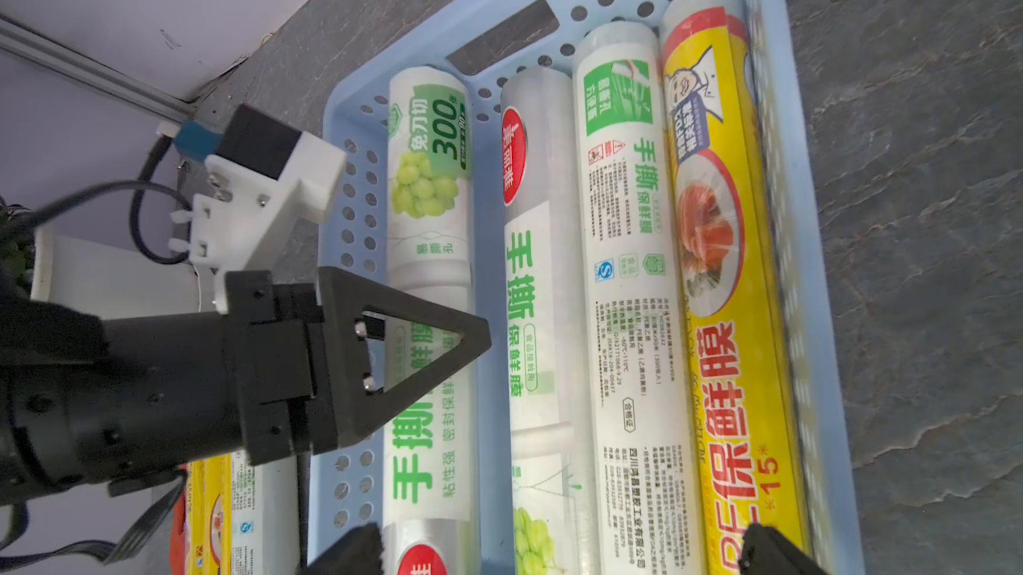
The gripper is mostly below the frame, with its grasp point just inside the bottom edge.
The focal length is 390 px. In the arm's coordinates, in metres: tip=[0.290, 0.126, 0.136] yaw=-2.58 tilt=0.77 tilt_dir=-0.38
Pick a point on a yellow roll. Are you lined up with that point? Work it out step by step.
Yellow roll: pixel (728, 329)
Going straight down, the gripper lands at: (649, 488)
Offset right in the picture ~ 0.032 m
Offset up in the picture ~ 0.060 m
Picture right, in the arm's axes = (cos(yaw), sin(yaw)) = (cos(-2.58), sin(-2.58)) = (-0.846, -0.533)
Picture up, in the arm's axes = (-sin(yaw), cos(yaw)) = (0.533, -0.846)
Move = offset right * picture right + offset up * picture up = 0.032 * (-0.846, -0.533) + 0.060 * (0.533, -0.846) = (0.005, -0.068) m
New position = tip + move = (0.290, 0.126) + (0.005, -0.068) = (0.295, 0.058) m
Length of the move = sqrt(0.005**2 + (-0.068)**2) = 0.068 m
Lined up (within 0.02 m)? 0.068 >= 0.02, so no
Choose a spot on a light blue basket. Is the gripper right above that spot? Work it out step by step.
Light blue basket: pixel (825, 354)
Going straight down, the gripper lands at: (649, 488)
Offset right in the picture ~ 0.060 m
Offset up in the picture ~ 0.047 m
Picture right, in the arm's axes = (cos(yaw), sin(yaw)) = (cos(-2.58), sin(-2.58)) = (-0.846, -0.533)
Picture up, in the arm's axes = (-sin(yaw), cos(yaw)) = (0.533, -0.846)
Move = offset right * picture right + offset up * picture up = 0.060 * (-0.846, -0.533) + 0.047 * (0.533, -0.846) = (-0.026, -0.072) m
New position = tip + move = (0.290, 0.126) + (-0.026, -0.072) = (0.264, 0.054) m
Length of the move = sqrt((-0.026)**2 + (-0.072)**2) = 0.077 m
Lined up (within 0.02 m)? 0.077 >= 0.02, so no
